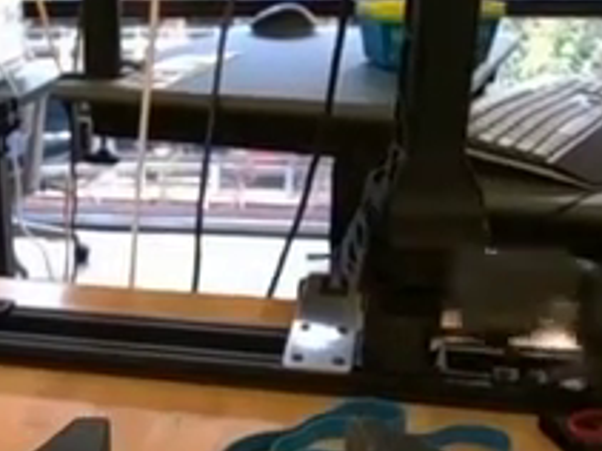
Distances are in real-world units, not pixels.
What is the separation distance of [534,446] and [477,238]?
142 millimetres

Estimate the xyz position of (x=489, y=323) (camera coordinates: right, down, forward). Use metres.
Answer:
(0.054, 0.030, 0.284)

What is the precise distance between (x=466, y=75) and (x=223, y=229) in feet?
7.857

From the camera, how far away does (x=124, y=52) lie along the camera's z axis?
1.127 meters

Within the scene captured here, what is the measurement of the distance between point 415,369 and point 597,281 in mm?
407

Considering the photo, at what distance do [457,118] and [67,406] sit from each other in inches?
13.01

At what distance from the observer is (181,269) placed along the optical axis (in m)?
2.744

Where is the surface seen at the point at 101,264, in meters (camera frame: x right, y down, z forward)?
(-0.644, 0.123, 2.897)

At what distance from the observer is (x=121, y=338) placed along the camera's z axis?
0.728 metres

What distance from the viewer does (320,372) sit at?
0.673 m

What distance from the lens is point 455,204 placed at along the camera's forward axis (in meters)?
0.627

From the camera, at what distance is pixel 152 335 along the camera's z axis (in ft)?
2.397

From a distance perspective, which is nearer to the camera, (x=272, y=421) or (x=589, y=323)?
(x=589, y=323)

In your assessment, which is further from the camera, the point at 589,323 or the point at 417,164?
the point at 417,164

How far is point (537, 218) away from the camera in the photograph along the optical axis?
3.045 ft

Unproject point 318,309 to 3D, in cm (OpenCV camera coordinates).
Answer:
(1.1, 7.0, 77.0)

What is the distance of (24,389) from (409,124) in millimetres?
332

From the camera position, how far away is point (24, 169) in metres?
2.732

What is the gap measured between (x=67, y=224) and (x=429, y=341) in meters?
2.321

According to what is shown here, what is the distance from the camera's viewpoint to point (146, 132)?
3.441 ft
